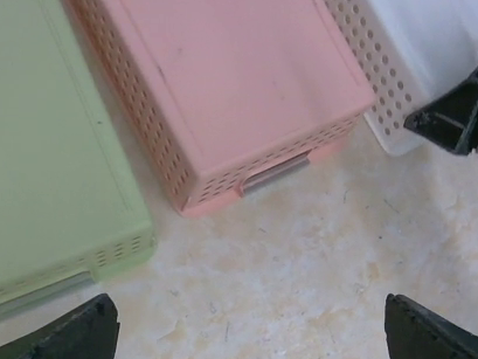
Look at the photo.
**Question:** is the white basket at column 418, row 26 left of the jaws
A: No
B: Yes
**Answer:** A

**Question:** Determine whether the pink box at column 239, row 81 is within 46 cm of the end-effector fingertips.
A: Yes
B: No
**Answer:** A

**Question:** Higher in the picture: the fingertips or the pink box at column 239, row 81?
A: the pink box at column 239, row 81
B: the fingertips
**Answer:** A

